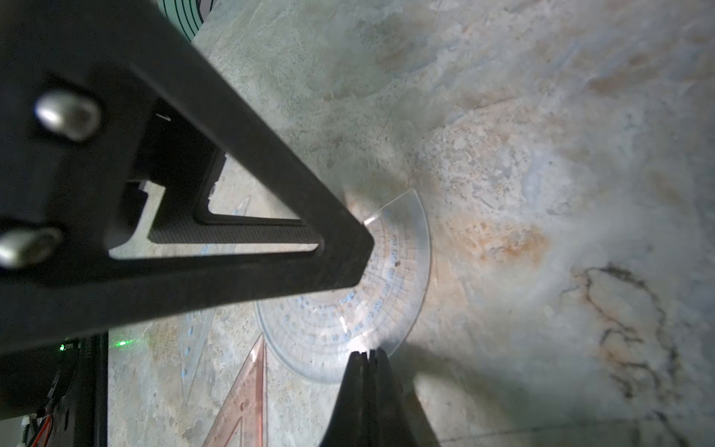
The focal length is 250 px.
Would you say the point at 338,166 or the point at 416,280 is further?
the point at 338,166

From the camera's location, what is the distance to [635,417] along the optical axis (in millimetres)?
63

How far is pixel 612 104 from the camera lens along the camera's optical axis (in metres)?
0.080

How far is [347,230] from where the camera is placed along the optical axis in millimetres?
69

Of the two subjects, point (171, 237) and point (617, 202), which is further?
point (171, 237)

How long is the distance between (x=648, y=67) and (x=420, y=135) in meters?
0.073

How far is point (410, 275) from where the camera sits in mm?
99

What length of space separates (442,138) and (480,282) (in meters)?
0.056

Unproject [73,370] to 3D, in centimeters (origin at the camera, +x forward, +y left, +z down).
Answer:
(21.8, 25.3, 12.1)

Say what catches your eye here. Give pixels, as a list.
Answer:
- clear half-round protractor (332, 329)

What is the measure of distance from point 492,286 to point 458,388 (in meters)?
0.033

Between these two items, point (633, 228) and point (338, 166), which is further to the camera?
point (338, 166)

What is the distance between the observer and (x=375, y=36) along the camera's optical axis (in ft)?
0.476

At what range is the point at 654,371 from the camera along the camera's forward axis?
0.063 m

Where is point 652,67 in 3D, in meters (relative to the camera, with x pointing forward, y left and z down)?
(0.078, -0.090, -0.044)

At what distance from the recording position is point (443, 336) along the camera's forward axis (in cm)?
8.8

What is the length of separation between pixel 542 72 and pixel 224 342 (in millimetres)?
198

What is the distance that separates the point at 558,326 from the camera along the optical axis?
7.4 cm
